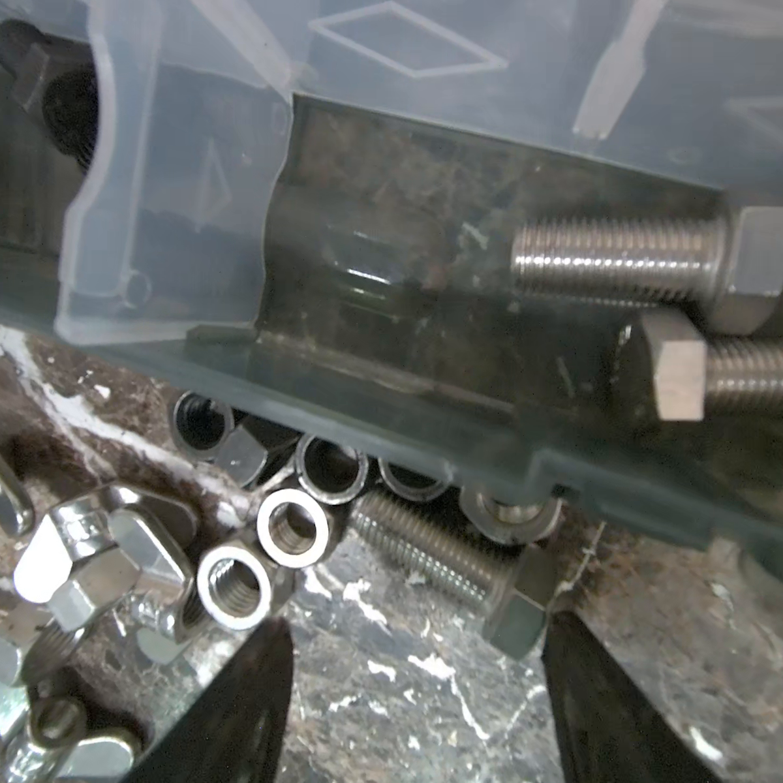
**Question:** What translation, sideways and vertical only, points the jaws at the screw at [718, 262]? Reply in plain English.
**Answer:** Aiming the tool tip at the screw at [718, 262] without moving forward requires 5.8 cm to the right and 6.9 cm up.

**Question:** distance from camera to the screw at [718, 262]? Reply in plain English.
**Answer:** The range from the camera to the screw at [718, 262] is 8.4 cm.

